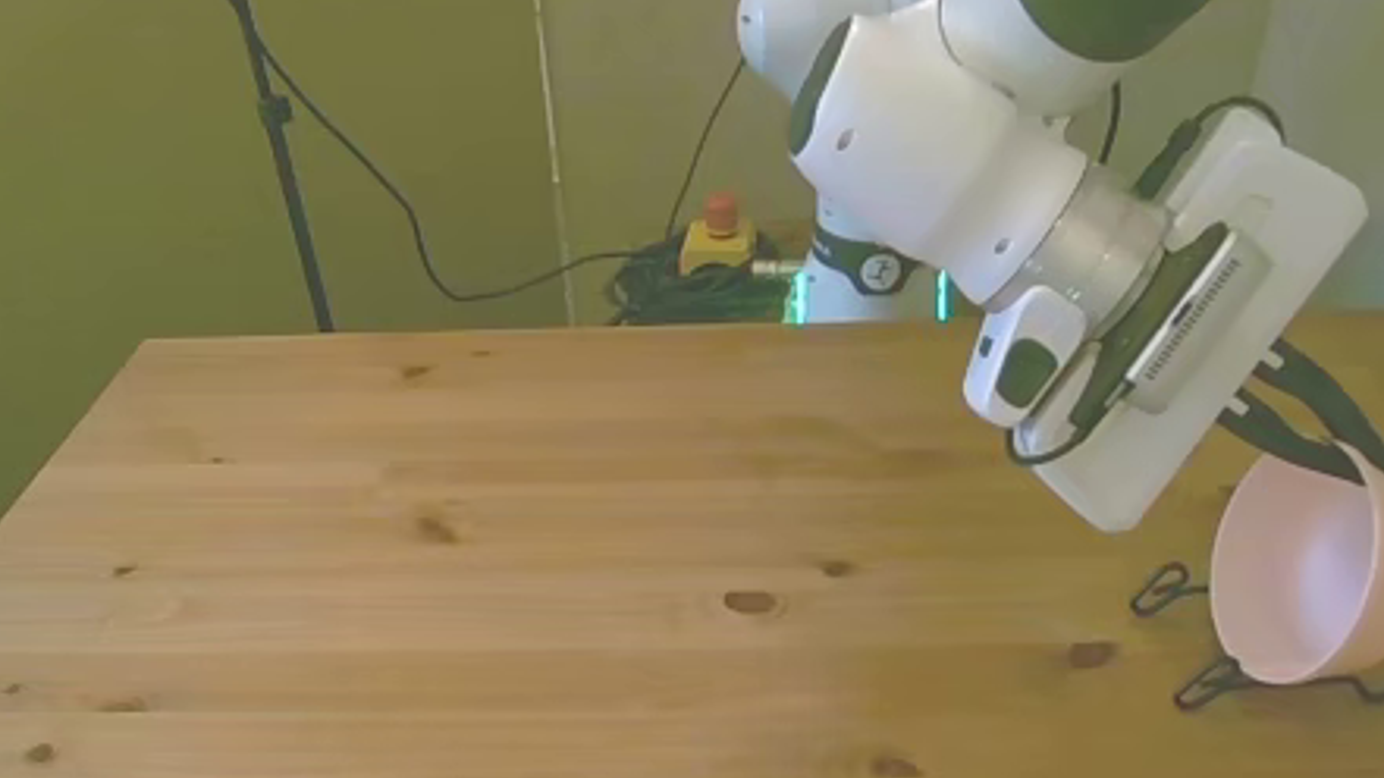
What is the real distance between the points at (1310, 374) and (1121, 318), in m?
0.099
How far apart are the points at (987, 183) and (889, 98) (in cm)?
5.8
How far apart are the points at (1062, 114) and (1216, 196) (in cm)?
8.1
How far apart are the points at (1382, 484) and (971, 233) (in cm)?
23.5
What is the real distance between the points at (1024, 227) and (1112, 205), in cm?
4.2
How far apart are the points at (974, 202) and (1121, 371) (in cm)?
11.2
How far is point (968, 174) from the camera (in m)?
0.555
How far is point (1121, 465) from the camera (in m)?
0.595
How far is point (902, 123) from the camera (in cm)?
55.5
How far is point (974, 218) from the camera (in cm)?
56.2
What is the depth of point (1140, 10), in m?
0.521
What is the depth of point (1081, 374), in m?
0.580
